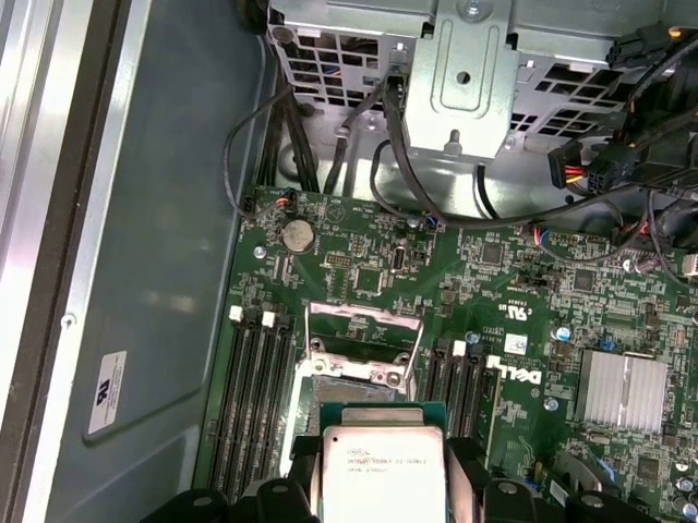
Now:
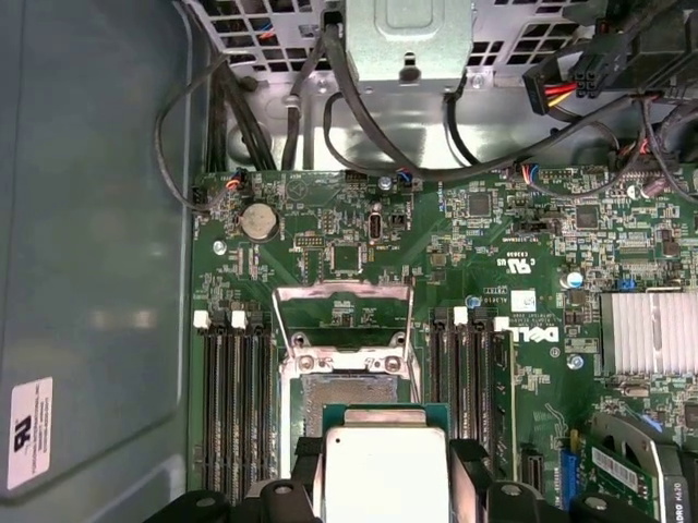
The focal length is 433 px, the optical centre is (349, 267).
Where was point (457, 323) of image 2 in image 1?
[455, 354]
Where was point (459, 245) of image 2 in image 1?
[468, 286]
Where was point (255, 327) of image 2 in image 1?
[281, 328]
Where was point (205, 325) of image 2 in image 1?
[238, 319]
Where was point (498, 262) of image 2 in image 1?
[500, 306]
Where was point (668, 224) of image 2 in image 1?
[653, 299]
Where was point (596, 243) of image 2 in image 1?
[587, 304]
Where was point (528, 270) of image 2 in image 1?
[524, 318]
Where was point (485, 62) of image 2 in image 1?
[519, 128]
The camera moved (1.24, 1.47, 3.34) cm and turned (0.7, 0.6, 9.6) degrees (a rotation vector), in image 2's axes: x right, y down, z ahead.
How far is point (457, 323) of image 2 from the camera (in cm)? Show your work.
Same point in image 1: (455, 354)
Lens distortion: small
Corrected for the turn = (455, 354) rotated by (-0.7, -0.6, -9.6) degrees = (464, 341)
Shift in y = 341 - 323 = 18 px
Pixels from centre = 341 - 267 = 74 px
Depth = (focal length · move down - pixels from centre · move ahead) / shift = (433 · 1.47 - 74 · 3.34) / 18 = (636.51 - 247.16) / 18 = 389.35 / 18 = 21.6 cm
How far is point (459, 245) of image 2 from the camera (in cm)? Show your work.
Same point in image 1: (468, 286)
Lens distortion: small
Corrected for the turn = (468, 286) rotated by (-0.7, -0.6, -9.6) degrees = (465, 272)
Shift in y = 272 - 245 = 27 px
Pixels from centre = 272 - 267 = 5 px
Depth = (focal length · move down - pixels from centre · move ahead) / shift = (433 · 1.47 - 5 · 3.34) / 27 = (636.51 - 16.7) / 27 = 619.81 / 27 = 23.0 cm
